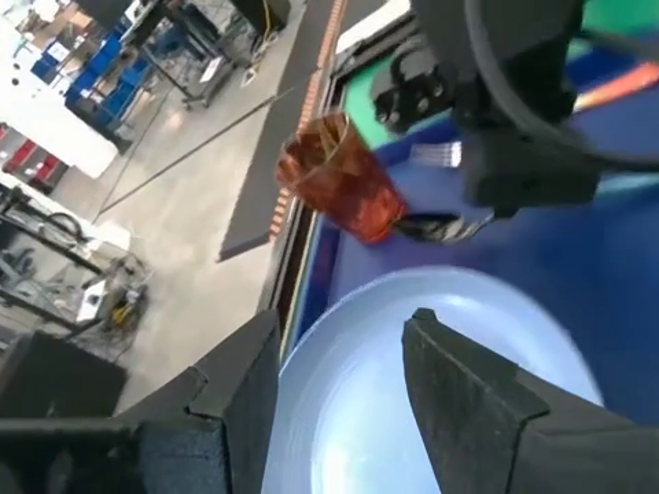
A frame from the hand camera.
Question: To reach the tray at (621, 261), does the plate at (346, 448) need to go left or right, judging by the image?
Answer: right

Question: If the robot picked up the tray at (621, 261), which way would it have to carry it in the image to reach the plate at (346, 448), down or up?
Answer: down

